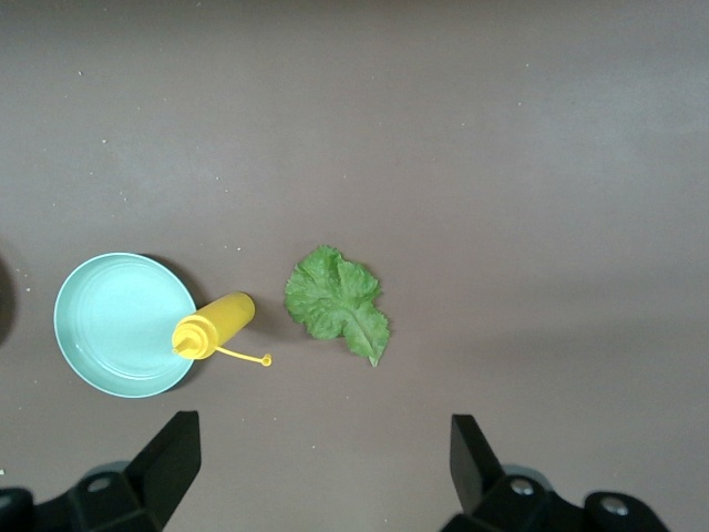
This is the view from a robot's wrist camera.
Give an estimate of the distance between pixel (233, 266) and the leaf at (337, 303). In mm, please.
~148 millimetres

How far is the leaf at (337, 303) from where the picture was taken? In mm, please.
~557 millimetres

I'd like the distance from the camera to pixel (233, 266). In mm, please.
~570 millimetres

Is pixel (322, 479) more distant from the camera than 400 millimetres? (yes/no)
yes

If you measured from the camera, how much farther would pixel (44, 499) be than pixel (392, 156)? In mm, please.
~96 millimetres

Checking: how far is pixel (202, 60) from my camera right now? In mm, please.
~535 millimetres

